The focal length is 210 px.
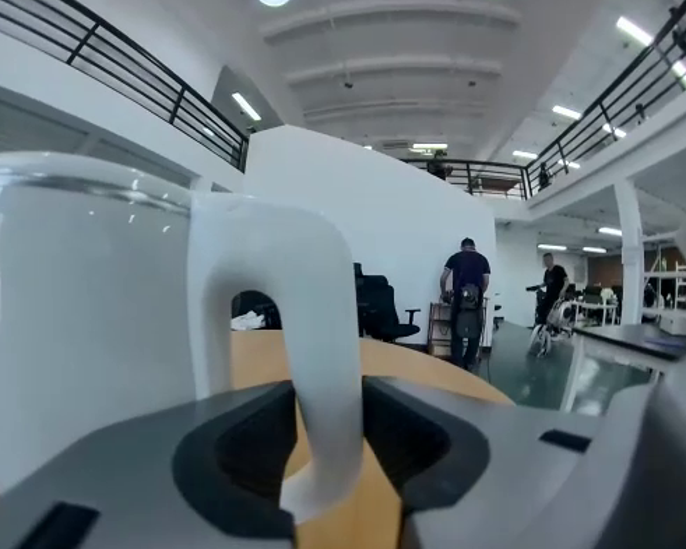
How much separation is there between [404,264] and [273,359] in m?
2.733

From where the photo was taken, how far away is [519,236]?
17.363 feet

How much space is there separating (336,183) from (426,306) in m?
2.330

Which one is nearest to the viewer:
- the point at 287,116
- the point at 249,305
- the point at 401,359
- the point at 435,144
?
the point at 401,359

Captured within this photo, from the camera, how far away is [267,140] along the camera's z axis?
3.372 metres

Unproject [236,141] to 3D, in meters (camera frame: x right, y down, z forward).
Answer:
(-1.982, -2.555, 3.333)

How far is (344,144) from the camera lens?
3.166 meters

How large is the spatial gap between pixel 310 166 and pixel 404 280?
7.708 feet

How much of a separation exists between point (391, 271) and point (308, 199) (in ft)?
5.700

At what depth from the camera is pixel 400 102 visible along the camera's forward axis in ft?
17.054

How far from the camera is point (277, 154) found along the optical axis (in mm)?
3329

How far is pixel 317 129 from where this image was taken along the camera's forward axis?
657.6 centimetres

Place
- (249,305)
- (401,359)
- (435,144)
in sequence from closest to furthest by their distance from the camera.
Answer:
(401,359) → (249,305) → (435,144)

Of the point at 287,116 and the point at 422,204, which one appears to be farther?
the point at 287,116

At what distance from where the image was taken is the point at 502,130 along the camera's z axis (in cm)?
476.8

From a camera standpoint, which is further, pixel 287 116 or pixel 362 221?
pixel 287 116

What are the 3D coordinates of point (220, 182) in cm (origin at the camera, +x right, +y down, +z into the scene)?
(-191.7, -147.2, 284.8)

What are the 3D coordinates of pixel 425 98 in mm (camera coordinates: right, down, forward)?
(2490, -5129, 4945)

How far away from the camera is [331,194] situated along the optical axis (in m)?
3.181

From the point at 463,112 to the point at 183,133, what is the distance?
7.340 metres

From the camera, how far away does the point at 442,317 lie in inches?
111.22

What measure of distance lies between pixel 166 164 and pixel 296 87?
4.847m

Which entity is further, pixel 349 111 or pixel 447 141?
pixel 447 141
